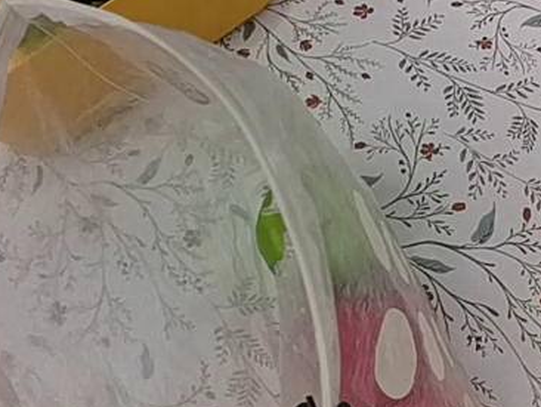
- What's the z-distance of the surface at (432, 176) from the camera, in cm? No need to be exact. Number only.
= 34
- Estimate how far from the lens the surface at (419, 132) is. I need it in cm. No need to be exact. Number only.
= 36
- What depth does the camera see the surface at (342, 142) at, in cm? No need to be exact. Number only.
= 37
